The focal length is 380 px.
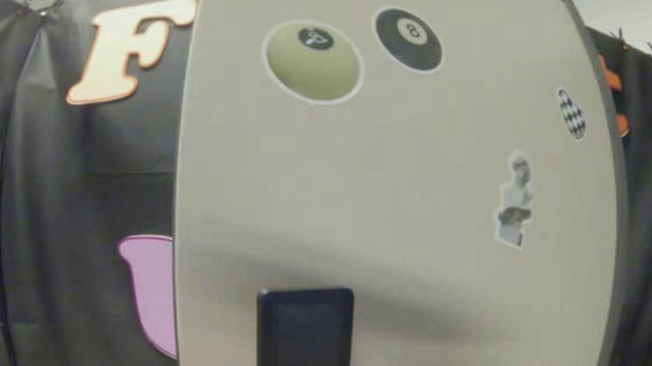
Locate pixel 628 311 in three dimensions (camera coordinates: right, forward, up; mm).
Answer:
(830, 745, -323)

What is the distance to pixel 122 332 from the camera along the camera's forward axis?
57.6 cm

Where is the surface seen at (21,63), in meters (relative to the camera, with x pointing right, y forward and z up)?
(-0.656, 0.624, 0.372)

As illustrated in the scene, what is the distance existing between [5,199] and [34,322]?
0.30 metres

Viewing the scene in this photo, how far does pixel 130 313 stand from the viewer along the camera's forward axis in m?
0.58

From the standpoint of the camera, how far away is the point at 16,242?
57.9 centimetres

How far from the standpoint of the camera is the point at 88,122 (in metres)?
0.63

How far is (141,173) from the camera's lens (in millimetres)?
616

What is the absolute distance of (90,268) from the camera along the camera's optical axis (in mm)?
591

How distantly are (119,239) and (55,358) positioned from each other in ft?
1.10

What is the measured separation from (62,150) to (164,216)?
11.05 inches

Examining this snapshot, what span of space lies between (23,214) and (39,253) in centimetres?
9.7

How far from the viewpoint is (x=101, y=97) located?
635mm

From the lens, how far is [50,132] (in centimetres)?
63.0
